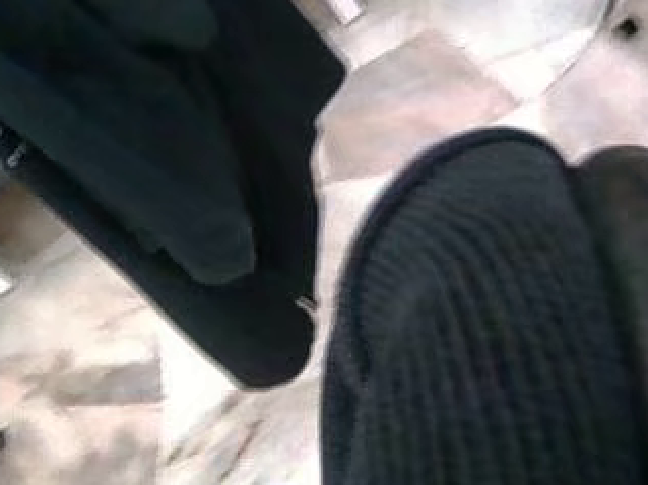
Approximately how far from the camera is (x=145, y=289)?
2.016 feet

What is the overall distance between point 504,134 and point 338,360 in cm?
3.1

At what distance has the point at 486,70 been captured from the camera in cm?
115.6

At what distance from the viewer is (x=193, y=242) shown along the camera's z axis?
1.854ft

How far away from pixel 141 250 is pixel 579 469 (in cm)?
53.4

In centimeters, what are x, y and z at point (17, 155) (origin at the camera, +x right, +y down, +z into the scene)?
(-17.9, -5.2, 51.0)

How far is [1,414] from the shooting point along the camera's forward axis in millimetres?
1263

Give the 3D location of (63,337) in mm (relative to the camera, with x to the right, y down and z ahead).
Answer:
(-382, 141, 1289)

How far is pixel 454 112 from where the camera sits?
1143 millimetres

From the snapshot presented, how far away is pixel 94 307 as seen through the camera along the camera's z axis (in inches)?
50.82

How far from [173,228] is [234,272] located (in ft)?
0.186

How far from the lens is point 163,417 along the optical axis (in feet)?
3.668

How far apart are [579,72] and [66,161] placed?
2.513 ft

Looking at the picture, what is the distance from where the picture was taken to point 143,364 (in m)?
1.183

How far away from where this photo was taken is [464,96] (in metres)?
1.151

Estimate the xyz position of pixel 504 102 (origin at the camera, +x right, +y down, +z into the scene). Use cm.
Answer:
(25.0, -19.4, 110.7)
